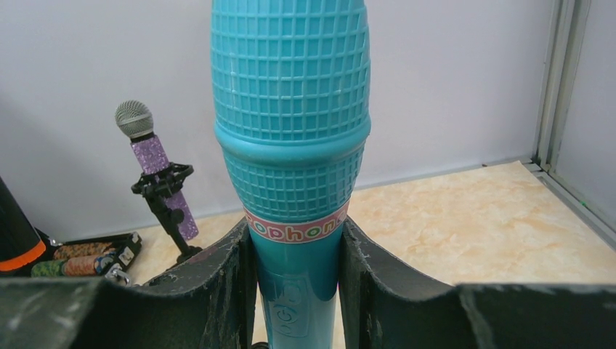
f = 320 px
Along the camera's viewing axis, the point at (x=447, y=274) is 17in out.
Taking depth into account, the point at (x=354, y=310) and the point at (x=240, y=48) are 3in apart.
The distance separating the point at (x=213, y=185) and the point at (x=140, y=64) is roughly 11in.
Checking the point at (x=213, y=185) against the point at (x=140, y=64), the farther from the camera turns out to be the point at (x=213, y=185).
